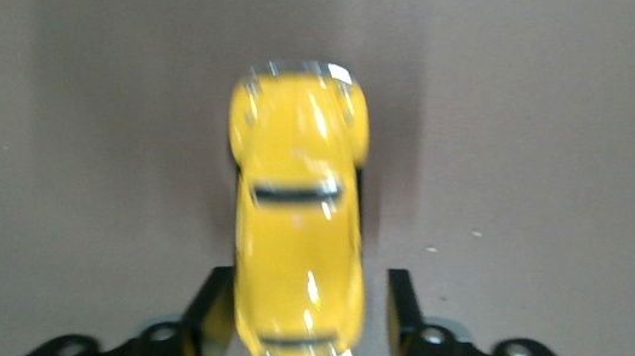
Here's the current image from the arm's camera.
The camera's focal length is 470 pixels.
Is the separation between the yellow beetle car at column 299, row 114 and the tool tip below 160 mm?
yes

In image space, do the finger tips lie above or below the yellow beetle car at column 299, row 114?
below

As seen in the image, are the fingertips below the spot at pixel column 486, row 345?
no

